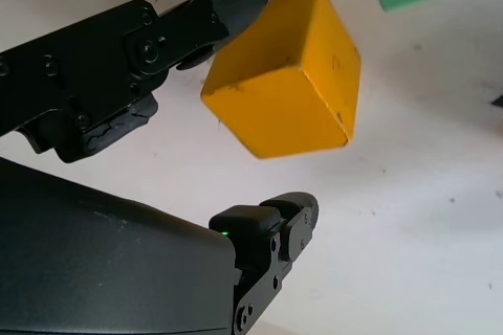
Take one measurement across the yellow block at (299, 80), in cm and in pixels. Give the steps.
Real size ≈ 6.5 cm
Edge pixels: (239, 140), (347, 34)
Size in the image = √((347 − 239)² + (140 − 34)²) = 151 px
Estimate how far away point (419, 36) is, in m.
0.171
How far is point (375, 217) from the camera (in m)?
0.291
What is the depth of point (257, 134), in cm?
17.6
